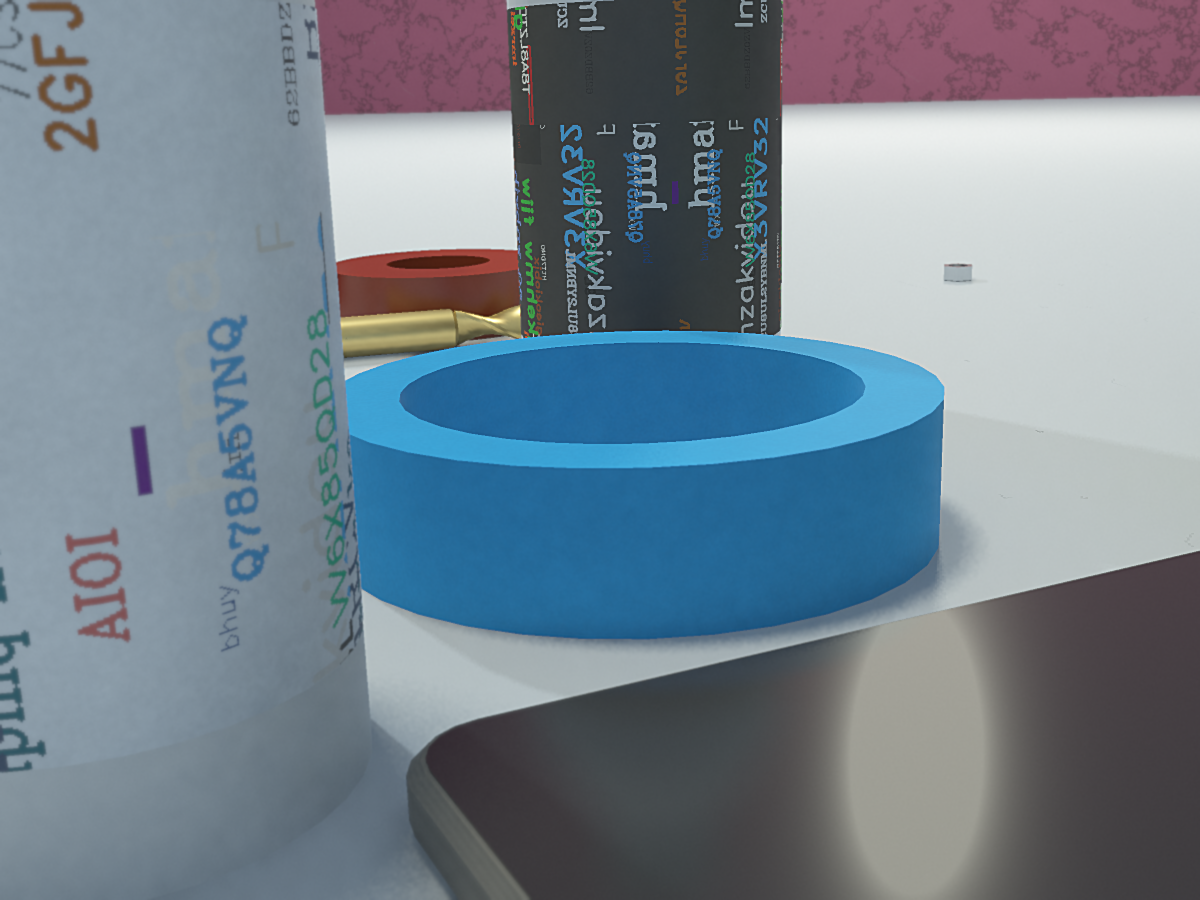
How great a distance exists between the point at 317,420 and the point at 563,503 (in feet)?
0.173

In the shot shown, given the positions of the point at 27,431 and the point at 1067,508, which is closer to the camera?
the point at 27,431

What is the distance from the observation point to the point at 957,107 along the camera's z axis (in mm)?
2453

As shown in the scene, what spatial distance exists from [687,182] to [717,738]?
0.176 meters

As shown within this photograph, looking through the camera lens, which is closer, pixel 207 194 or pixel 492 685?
pixel 207 194

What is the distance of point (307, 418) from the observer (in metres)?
0.137

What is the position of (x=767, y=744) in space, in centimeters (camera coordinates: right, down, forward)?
(1.7, 3.0, 14.1)

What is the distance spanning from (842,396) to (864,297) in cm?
23.0

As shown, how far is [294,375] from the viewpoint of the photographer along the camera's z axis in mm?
135

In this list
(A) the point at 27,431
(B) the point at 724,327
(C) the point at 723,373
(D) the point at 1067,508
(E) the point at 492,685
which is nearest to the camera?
(A) the point at 27,431

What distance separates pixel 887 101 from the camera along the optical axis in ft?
9.563

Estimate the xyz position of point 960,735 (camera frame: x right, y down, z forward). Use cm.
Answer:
(3.6, 2.9, 14.1)

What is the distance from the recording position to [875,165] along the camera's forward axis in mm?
1079

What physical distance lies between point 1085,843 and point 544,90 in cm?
21.6

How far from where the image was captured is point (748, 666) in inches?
6.27

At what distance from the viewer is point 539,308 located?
12.40 inches

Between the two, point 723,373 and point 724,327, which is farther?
point 724,327

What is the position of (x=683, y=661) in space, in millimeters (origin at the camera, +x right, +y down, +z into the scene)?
(11, 27, 182)

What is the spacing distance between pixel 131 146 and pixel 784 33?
298.5cm

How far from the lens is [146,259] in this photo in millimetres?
120

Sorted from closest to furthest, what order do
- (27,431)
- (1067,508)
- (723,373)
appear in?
(27,431) < (1067,508) < (723,373)

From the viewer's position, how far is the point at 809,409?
25.3 centimetres

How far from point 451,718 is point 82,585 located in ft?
0.184
